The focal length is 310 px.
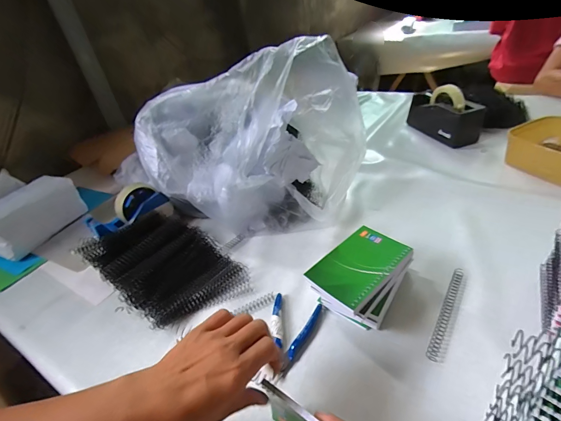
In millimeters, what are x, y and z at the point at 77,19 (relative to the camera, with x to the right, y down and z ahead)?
(-595, -561, 920)

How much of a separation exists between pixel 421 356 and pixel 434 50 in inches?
83.70

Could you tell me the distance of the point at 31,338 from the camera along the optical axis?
485 mm

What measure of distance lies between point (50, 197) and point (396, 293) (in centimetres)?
71.7

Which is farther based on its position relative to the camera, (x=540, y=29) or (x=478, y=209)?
(x=540, y=29)

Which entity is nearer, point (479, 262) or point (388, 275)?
point (388, 275)

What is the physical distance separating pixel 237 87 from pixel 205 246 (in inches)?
11.93

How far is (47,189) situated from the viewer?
0.68 meters

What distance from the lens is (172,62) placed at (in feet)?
4.19

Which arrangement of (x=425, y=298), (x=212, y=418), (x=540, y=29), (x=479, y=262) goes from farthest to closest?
1. (x=540, y=29)
2. (x=479, y=262)
3. (x=425, y=298)
4. (x=212, y=418)

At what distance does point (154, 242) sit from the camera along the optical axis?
557 mm

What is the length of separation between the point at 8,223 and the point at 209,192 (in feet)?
1.35

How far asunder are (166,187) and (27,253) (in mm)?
330

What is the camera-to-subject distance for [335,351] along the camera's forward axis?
40.8 cm

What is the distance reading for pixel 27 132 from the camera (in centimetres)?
80.0

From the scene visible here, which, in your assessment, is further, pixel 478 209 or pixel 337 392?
pixel 478 209

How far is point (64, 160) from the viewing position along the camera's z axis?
1.00 meters

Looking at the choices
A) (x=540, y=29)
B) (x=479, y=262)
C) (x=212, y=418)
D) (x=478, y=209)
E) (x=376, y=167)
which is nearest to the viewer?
(x=212, y=418)

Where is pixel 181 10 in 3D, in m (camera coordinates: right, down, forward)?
(-0.399, -0.805, 1.265)

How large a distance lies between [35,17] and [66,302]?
76.0 cm

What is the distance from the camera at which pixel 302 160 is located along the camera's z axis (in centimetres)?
64.1

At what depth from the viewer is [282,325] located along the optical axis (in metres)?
0.44

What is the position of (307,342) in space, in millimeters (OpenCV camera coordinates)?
(35, 176, 418)
